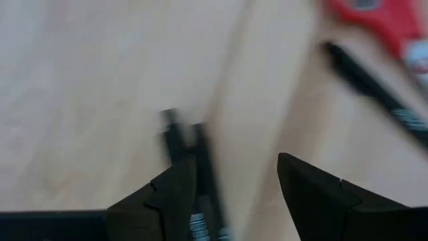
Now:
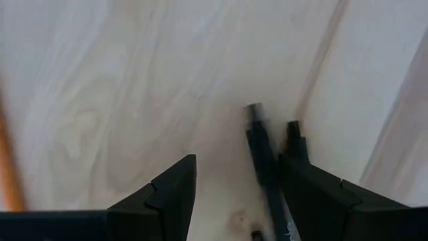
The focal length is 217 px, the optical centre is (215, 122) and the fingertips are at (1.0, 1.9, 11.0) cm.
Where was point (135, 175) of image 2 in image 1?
[69, 174]
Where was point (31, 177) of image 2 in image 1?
out of view
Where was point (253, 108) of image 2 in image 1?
[169, 113]
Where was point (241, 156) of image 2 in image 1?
[160, 154]
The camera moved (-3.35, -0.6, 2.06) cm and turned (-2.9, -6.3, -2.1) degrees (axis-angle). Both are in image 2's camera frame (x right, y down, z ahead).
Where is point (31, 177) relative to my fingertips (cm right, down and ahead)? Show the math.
In image 1: out of view, so can't triangulate
Estimated depth ~ 12.1 cm
Right of the camera = (x - centre x) * depth / focal length = (31 - 215) * 12.1 / 217 = -10.3 cm
Down from the camera = (y - centre y) * depth / focal length = (177 - 122) * 12.1 / 217 = 3.1 cm
Offset = (right, down, depth) - fingertips = (-10.3, 3.1, 12.1) - (1.0, 1.9, 11.0) = (-11.3, 1.2, 1.1) cm
Between the fingers? no
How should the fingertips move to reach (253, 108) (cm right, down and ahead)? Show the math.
In image 1: (169, 113)
Lens distortion: small
With the camera's turn undone = (169, 113) rotated by (2.9, 6.3, 2.1) degrees = (194, 101)
Shift in x = 194 - 253 = -59 px
Pixels from centre = 194 - 215 = -21 px
Depth = (focal length * move right - pixels from centre * move ahead) / shift = (217 * (-3.35) - (-21) * 2.06) / (-59) = (-726.95 - (-43.26)) / (-59) = -683.69 / (-59) = 11.6 cm
Right of the camera = (x - centre x) * depth / focal length = (253 - 215) * 11.6 / 217 = 2.0 cm
Down from the camera = (y - centre y) * depth / focal length = (108 - 122) * 11.6 / 217 = -0.7 cm
Offset = (right, down, depth) - fingertips = (2.0, -0.7, 11.6) - (1.0, 1.9, 11.0) = (1.0, -2.6, 0.6) cm
Between the fingers? no
